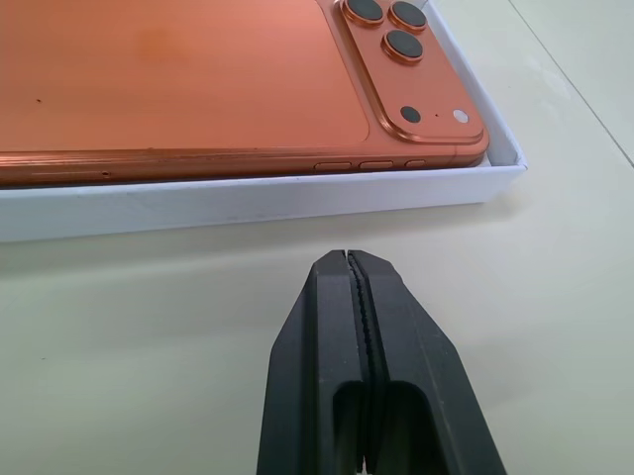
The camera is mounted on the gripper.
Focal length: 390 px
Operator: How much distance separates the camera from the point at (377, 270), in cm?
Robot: 8.1 centimetres
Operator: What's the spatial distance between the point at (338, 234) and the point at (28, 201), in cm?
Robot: 8.4 centimetres
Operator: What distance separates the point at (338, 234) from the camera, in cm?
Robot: 12.7 centimetres
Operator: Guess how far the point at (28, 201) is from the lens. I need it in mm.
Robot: 91 millimetres
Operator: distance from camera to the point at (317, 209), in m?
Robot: 0.126 metres
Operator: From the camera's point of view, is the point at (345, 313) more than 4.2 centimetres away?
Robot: yep
